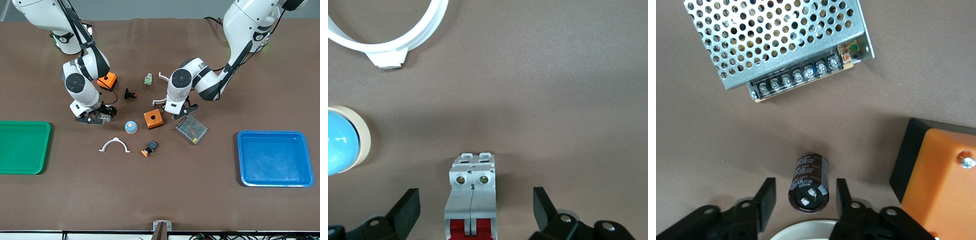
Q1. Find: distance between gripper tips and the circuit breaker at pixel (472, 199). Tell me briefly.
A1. approx 2.3cm

